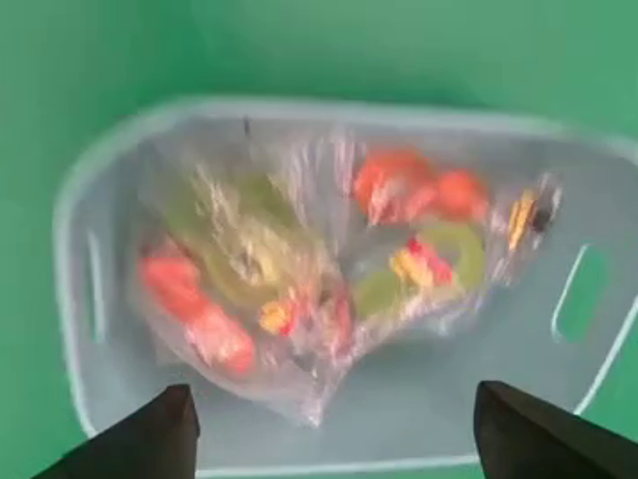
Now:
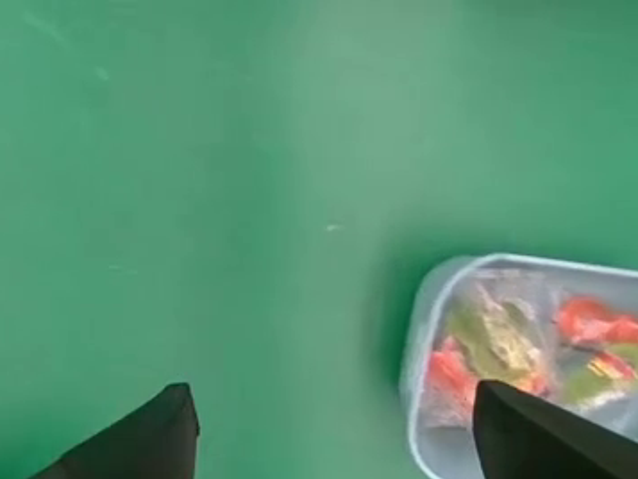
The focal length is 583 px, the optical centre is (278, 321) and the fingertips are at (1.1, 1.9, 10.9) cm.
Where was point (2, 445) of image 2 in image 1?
out of view
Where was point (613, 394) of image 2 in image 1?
[423, 305]
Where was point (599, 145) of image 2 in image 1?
out of view
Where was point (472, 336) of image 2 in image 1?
[204, 238]
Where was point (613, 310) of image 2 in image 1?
[438, 164]
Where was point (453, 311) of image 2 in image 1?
[168, 198]
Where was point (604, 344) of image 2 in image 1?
[417, 225]
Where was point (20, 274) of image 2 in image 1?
out of view
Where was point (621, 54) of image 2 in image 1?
out of view
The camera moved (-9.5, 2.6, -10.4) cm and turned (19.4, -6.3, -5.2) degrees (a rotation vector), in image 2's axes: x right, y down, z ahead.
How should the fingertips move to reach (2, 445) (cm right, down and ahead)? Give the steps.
Match in image 1: out of view, so can't triangulate
Estimated depth ≈ 30.6 cm
Right of the camera = (x - centre x) * depth / focal length = (2 - 278) * 30.6 / 583 = -14.5 cm
Down from the camera = (y - centre y) * depth / focal length = (445 - 321) * 30.6 / 583 = 6.5 cm
From the fingertips = (right, down, depth) - fingertips = (-14.5, 6.5, 30.6) - (1.1, 1.9, 10.9) = (-15.6, 4.6, 19.7) cm
Between the fingers? no
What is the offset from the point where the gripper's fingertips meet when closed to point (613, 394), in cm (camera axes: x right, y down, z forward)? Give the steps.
Match in image 1: (423, 305)
Lens distortion: small
With the camera's turn undone = (423, 305) rotated by (-19.4, 6.3, 5.2) degrees = (495, 530)
Parallax in y = 530 - 394 = 136 px
Pixels from centre = 530 - 321 = 209 px
Depth = (focal length * move down - pixels from centre * move ahead) / parallax = (583 * 2.6 - 209 * (-10.4)) / 136 = (1515.8 - (-2173.6)) / 136 = 3689.4 / 136 = 27.1 cm
Right of the camera ≈ 15.8 cm
Down from the camera ≈ 3.4 cm
From the fingertips = (right, down, depth) - fingertips = (15.8, 3.4, 27.1) - (1.1, 1.9, 10.9) = (14.7, 1.5, 16.2) cm
Between the fingers? no
